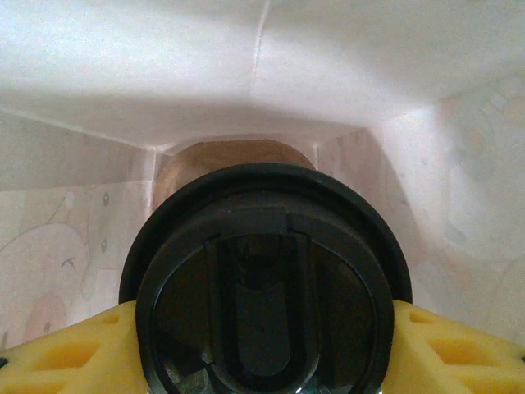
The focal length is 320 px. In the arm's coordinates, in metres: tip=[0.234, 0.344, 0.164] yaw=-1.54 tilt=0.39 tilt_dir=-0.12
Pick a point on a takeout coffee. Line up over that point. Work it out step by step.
Takeout coffee: at (262, 271)
Going straight down, the gripper lands at: (264, 322)
Gap right in the picture ≈ -0.001 m
Gap up in the picture ≈ 0.018 m
Picture right, in the arm's axes = (cos(yaw), sin(yaw)) = (cos(-1.54), sin(-1.54)) = (0.031, -1.000)
Picture up, in the arm's axes = (-sin(yaw), cos(yaw)) = (1.000, 0.031)
Move = gap right × picture right + gap up × picture up = -0.001 × (0.031, -1.000) + 0.018 × (1.000, 0.031) = (0.018, 0.002) m
Goal = tip + move = (0.234, 0.344) + (0.018, 0.002) = (0.252, 0.346) m
Distance to move = √(0.018² + 0.002²) = 0.018 m
Lined up to begin with (within 0.02 m)? 0.018 < 0.02, so yes
